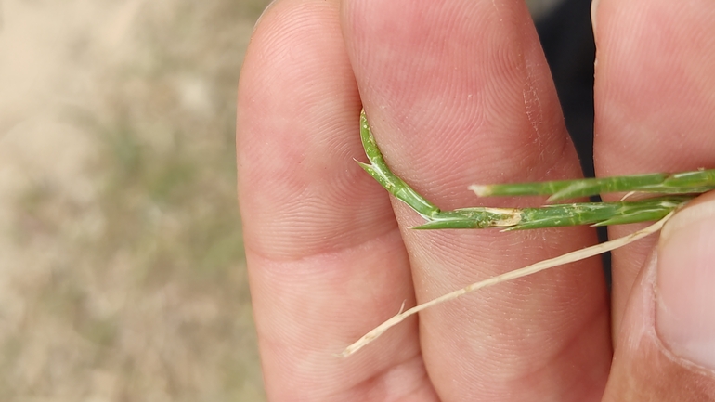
Lengthwise, the pale straw-colored stem comes in at around 3.0 cm.
From the look of it, the pale straw-colored stem is 6.9 cm from the camera.
